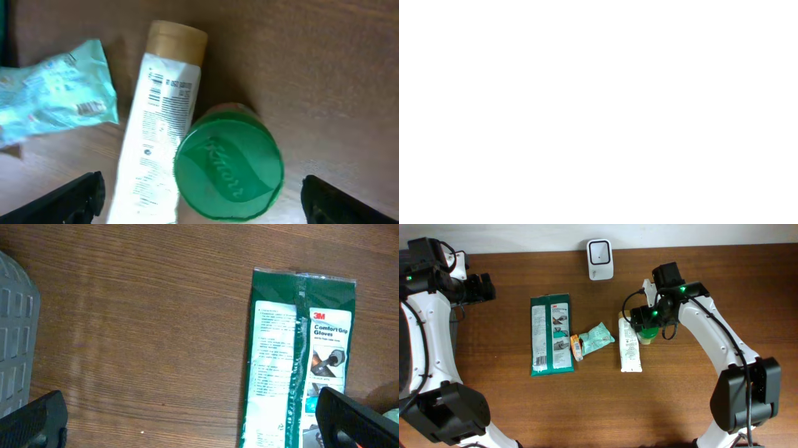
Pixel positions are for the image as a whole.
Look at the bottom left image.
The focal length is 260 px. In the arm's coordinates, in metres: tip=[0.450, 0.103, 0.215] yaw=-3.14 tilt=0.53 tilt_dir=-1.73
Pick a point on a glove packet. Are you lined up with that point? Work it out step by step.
Glove packet: pixel (300, 367)
Going straight down, the gripper lands at: (175, 352)
Gap right in the image ~ 0.156 m
Gap up in the image ~ -0.016 m
Image right, in the arm's axes = (cos(yaw), sin(yaw)) = (cos(-3.14), sin(-3.14)) = (-1.000, -0.002)
Image up, in the arm's axes = (-sin(yaw), cos(yaw)) = (0.002, -1.000)
Move = gap right * image right + gap up * image up = 0.156 * (-1.000, -0.002) + (-0.016) * (0.002, -1.000) = (-0.156, 0.016) m
Goal = tip + move = (0.450, 0.103) + (-0.156, 0.016) = (0.294, 0.119) m
Length of the move = sqrt((-0.156)**2 + 0.016**2) = 0.157 m
Lined up (within 0.02 m)? 0.157 >= 0.02, so no
